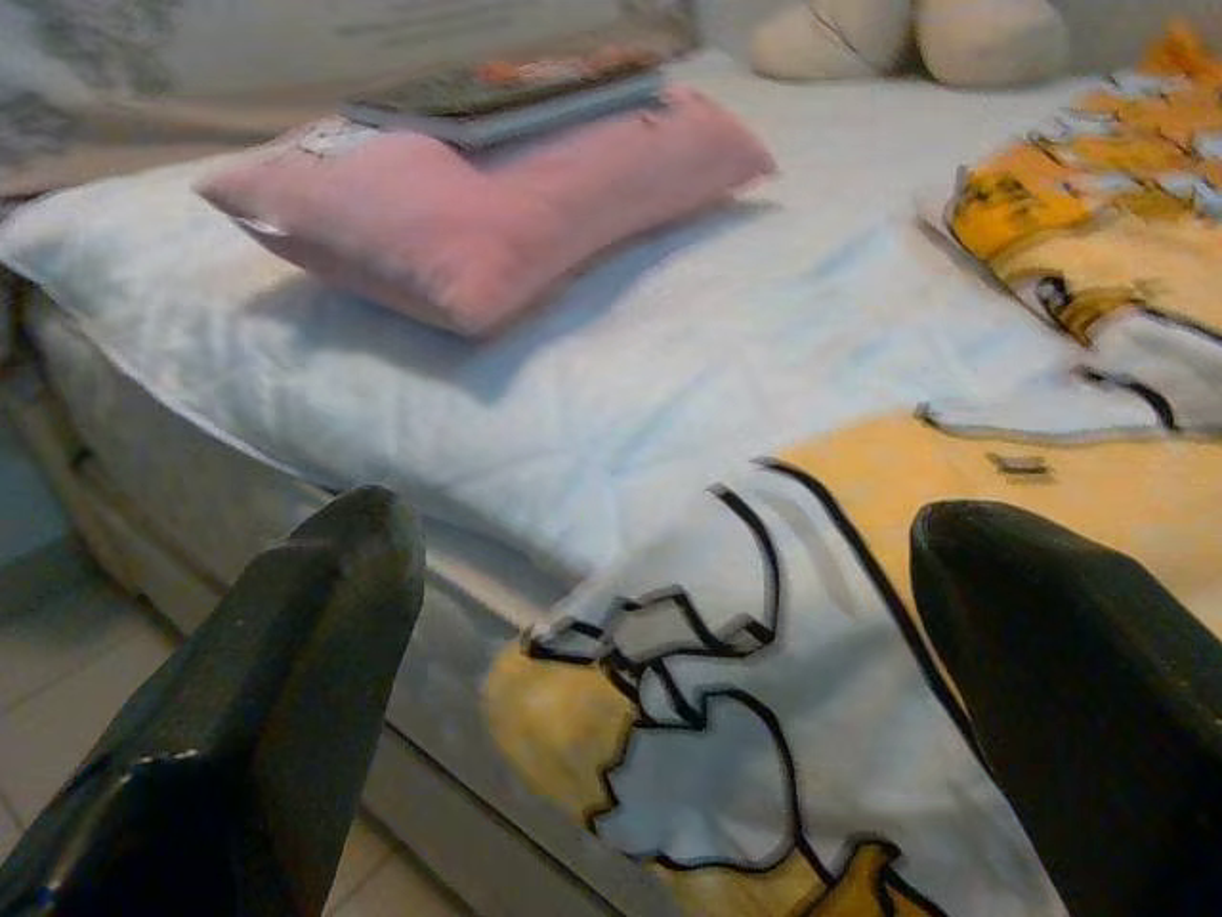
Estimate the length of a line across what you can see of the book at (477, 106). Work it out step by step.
True size ≈ 20.6 cm
Opposite edges: (374, 127), (659, 70)
Size in pixels = √((659 − 374)² + (127 − 70)²) = 291 px
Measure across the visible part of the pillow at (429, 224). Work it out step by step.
True size ≈ 36.0 cm
Opposite edges: (259, 239), (721, 200)
Size in pixels = √((721 − 259)² + (239 − 200)²) = 464 px
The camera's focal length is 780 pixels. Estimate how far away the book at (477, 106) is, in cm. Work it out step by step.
Depth = focal length × true size ÷ size in pixels = 780 × 20.6 ÷ 291 = 55.2 cm
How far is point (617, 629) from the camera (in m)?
0.305
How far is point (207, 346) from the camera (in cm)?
61.8
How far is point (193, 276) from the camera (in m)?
0.683
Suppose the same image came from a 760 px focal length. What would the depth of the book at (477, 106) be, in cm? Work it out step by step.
Depth = focal length × true size ÷ size in pixels = 760 × 20.6 ÷ 291 = 53.8 cm
